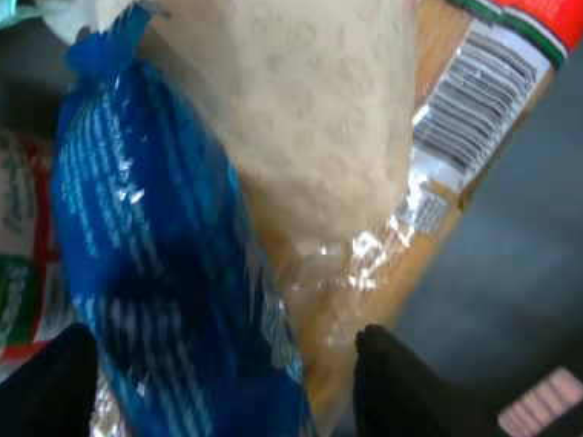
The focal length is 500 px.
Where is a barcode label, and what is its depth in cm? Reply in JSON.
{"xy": [496, 72], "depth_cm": 13.5}
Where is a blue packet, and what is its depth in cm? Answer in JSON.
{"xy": [172, 284], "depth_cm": 8.5}
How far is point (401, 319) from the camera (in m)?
0.177
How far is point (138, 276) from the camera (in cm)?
8.5
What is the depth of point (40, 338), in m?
0.120
